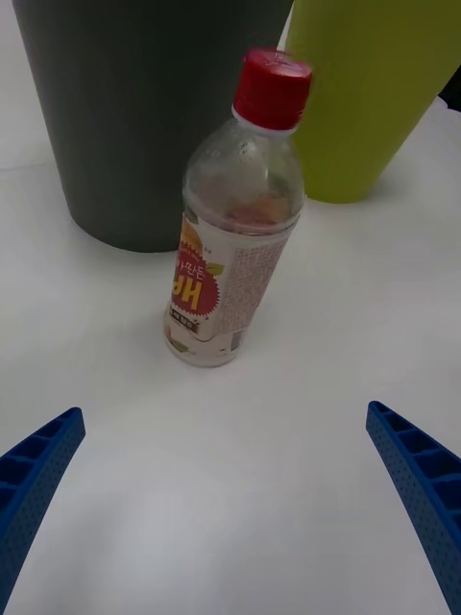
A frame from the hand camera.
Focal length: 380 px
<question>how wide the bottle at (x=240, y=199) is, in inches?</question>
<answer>Something like 2.4 in.</answer>
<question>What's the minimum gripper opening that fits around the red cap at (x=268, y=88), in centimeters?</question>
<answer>roughly 2.9 cm</answer>
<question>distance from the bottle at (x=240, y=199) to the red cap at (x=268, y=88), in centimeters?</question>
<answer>~4.9 cm</answer>
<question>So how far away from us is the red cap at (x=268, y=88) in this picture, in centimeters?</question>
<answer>About 15.6 cm.</answer>
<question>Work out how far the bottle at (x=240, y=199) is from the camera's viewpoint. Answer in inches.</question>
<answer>It's about 7.2 in away.</answer>
